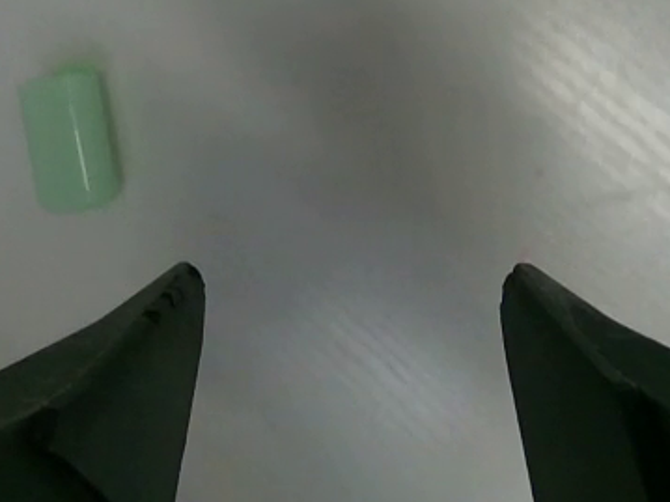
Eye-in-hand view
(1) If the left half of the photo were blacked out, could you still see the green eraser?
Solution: no
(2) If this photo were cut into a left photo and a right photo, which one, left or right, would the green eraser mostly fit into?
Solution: left
